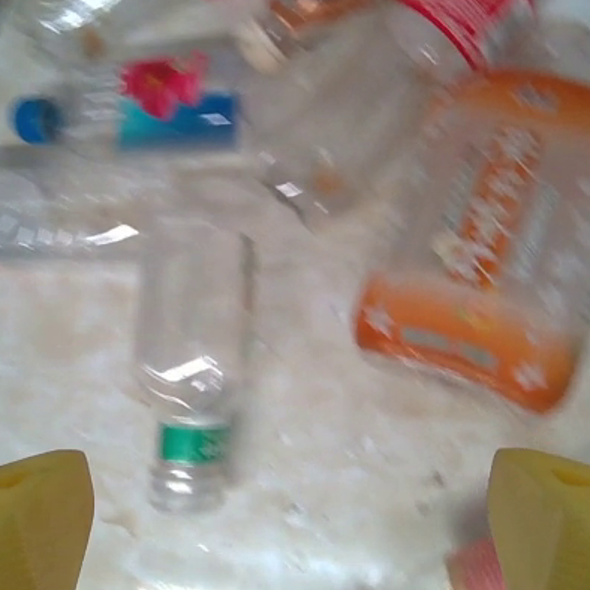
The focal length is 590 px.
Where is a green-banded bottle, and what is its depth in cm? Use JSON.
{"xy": [193, 385], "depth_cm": 30.2}
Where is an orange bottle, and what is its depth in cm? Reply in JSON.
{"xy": [505, 250], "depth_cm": 24.5}
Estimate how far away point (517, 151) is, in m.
0.250
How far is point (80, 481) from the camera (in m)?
0.090
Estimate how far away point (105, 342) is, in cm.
37.8
